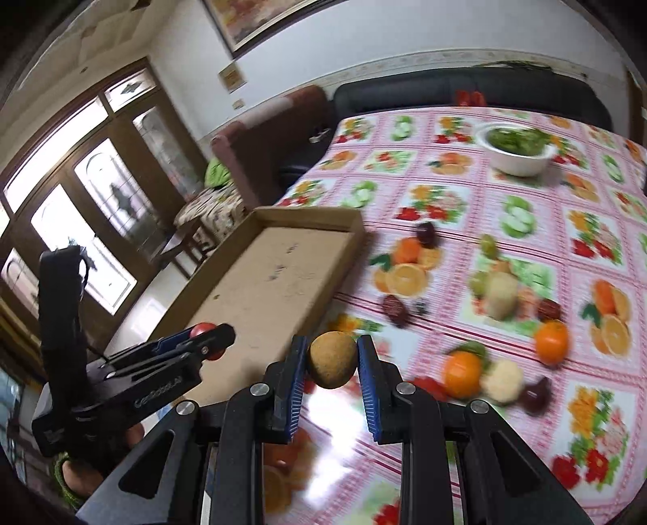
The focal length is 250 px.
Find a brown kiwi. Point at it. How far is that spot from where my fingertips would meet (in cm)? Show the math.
Where the fingertips would meet: pixel (332, 346), depth ≈ 12.9 cm
Brown kiwi: pixel (332, 359), depth ≈ 10.9 cm
Forward = object depth - fingertip depth = 10.9 - 12.9 = -2.0 cm
Right of the fingertips ≈ 0.0 cm
Down from the fingertips ≈ 0.0 cm
Total distance = √(forward² + right² + down²) = √((-2.0)² + 0.0² + 0.0²) = 2.0 cm
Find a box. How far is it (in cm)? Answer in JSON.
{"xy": [275, 278], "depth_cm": 31.3}
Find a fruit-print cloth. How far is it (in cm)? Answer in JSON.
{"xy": [445, 194], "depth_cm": 31.9}
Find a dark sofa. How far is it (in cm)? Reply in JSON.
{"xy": [411, 89], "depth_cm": 109.1}
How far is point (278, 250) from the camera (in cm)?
35.2
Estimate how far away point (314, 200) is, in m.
0.429
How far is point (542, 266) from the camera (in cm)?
19.2
